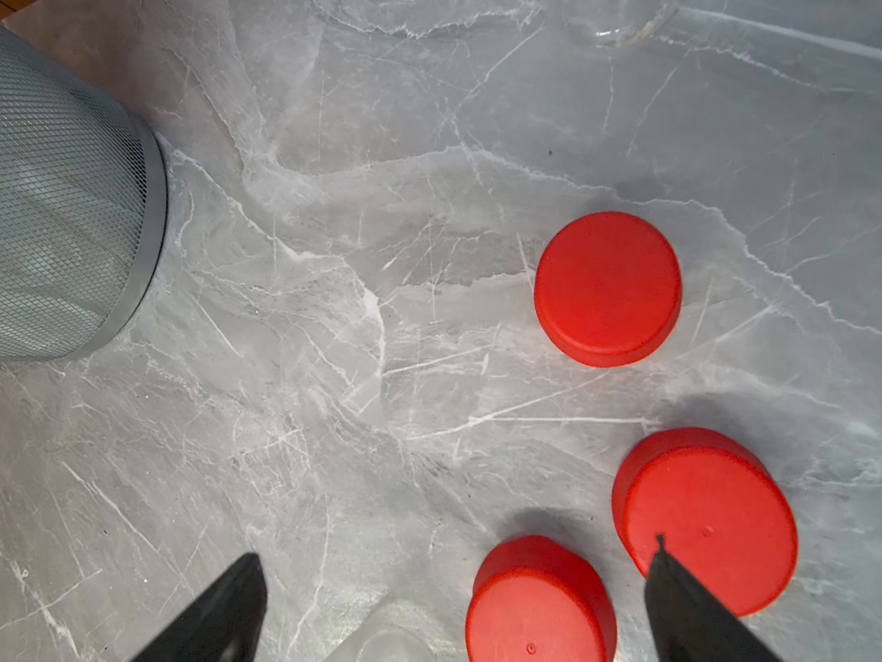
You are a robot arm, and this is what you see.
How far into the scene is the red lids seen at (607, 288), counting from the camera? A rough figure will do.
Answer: 207 mm.
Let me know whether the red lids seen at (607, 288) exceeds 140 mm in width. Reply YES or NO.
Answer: NO.
